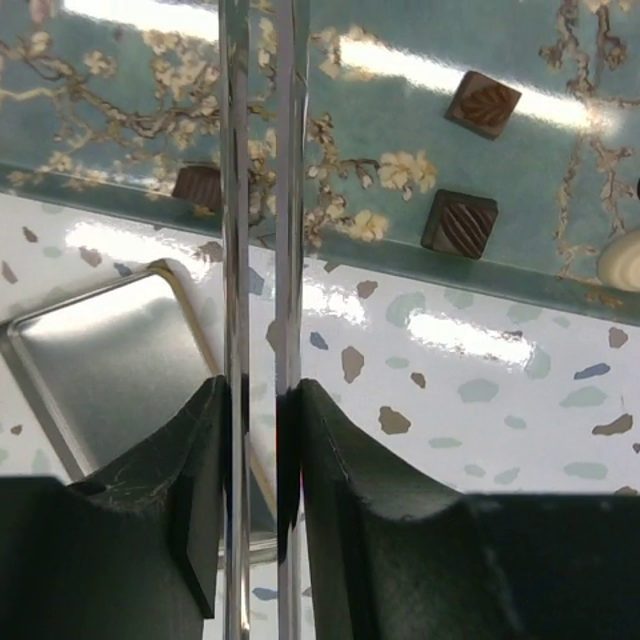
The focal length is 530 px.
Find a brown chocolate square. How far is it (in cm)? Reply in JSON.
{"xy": [199, 180], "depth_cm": 23.1}
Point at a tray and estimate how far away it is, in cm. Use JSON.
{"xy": [78, 103], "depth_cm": 24.8}
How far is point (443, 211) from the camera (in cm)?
22.3
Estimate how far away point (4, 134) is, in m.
0.261
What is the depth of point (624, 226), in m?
0.225
